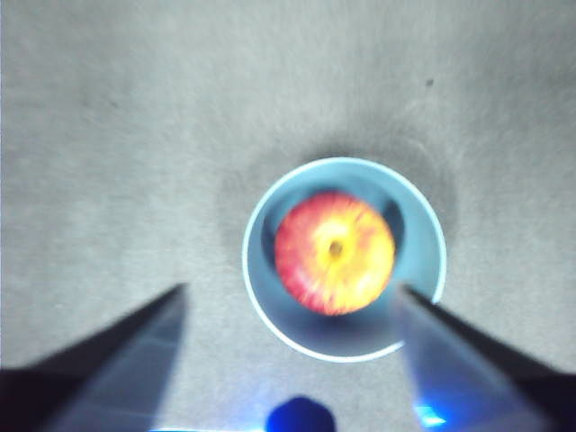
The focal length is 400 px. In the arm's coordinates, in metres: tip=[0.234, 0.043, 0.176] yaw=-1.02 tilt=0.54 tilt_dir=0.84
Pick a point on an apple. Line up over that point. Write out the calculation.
Apple: pixel (335, 247)
Spot straight below the gripper: (322, 285)
Gap right in the image ≈ 0.007 m
Gap up in the image ≈ 0.023 m
Image right, in the arm's axes = (cos(yaw), sin(yaw)) = (cos(-1.02), sin(-1.02)) = (0.523, -0.852)
Image up, in the arm's axes = (-sin(yaw), cos(yaw)) = (0.852, 0.523)
Move = gap right · image right + gap up · image up = 0.007 · (0.523, -0.852) + 0.023 · (0.852, 0.523) = (0.023, 0.006) m
New position = tip + move = (0.234, 0.043) + (0.023, 0.006) = (0.257, 0.049) m
Distance to move = √(0.023² + 0.006²) = 0.024 m
Lined up before moving (within 0.02 m)? 0.024 ≥ 0.02, so no
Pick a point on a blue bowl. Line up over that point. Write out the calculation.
Blue bowl: pixel (361, 335)
Spot straight below the gripper: (322, 285)
Gap right in the image ≈ 0.021 m
Gap up in the image ≈ -0.031 m
Image right, in the arm's axes = (cos(yaw), sin(yaw)) = (cos(-1.02), sin(-1.02)) = (0.523, -0.852)
Image up, in the arm's axes = (-sin(yaw), cos(yaw)) = (0.852, 0.523)
Move = gap right · image right + gap up · image up = 0.021 · (0.523, -0.852) + (-0.031) · (0.852, 0.523) = (-0.015, -0.034) m
New position = tip + move = (0.234, 0.043) + (-0.015, -0.034) = (0.219, 0.009) m
Distance to move = √((-0.015)² + (-0.034)²) = 0.037 m
Lined up before moving (within 0.02 m)? 0.037 ≥ 0.02, so no
